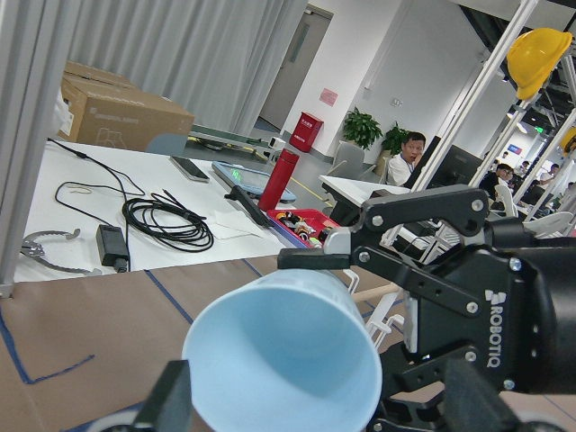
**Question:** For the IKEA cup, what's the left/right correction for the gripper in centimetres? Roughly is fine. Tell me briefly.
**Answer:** About 2 centimeters left, I think.

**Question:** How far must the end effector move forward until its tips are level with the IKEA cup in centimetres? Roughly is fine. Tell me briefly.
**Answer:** 9 centimeters or so.

